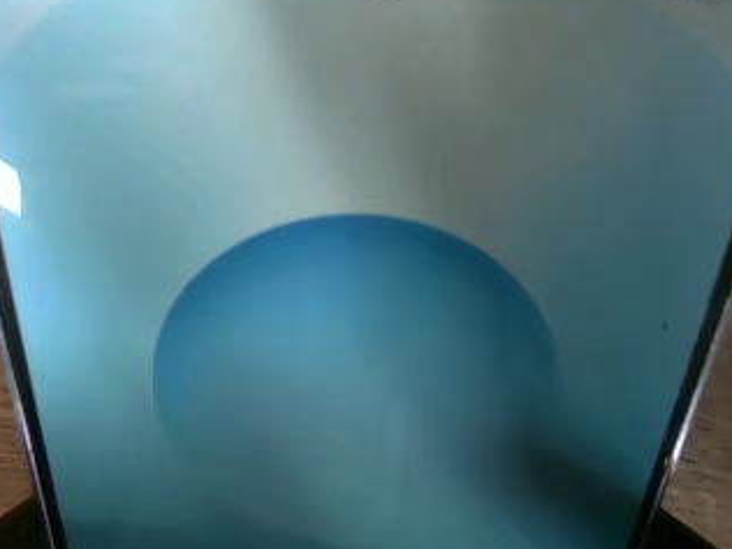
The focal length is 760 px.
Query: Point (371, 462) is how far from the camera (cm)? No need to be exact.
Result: 8 centimetres
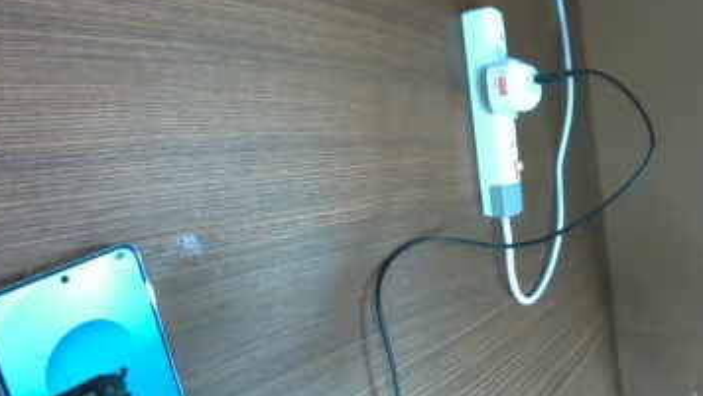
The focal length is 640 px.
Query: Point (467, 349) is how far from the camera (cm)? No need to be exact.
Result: 57 centimetres
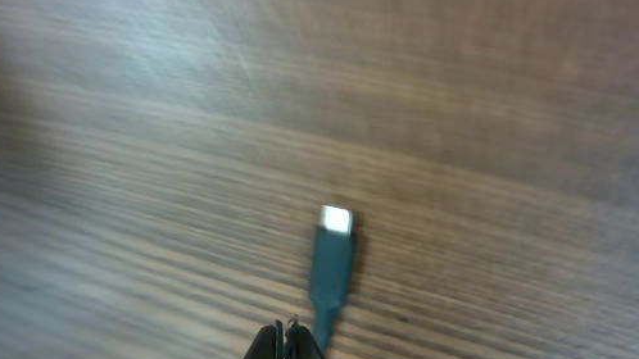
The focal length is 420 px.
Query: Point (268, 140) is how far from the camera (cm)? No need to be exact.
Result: 12 centimetres
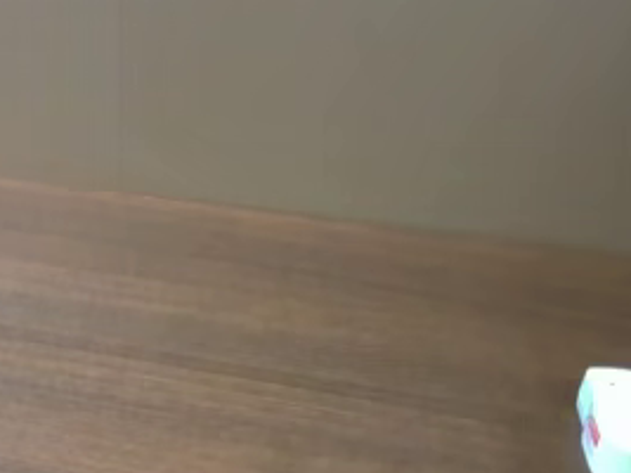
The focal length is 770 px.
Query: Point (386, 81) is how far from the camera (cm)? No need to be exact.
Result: 59 centimetres
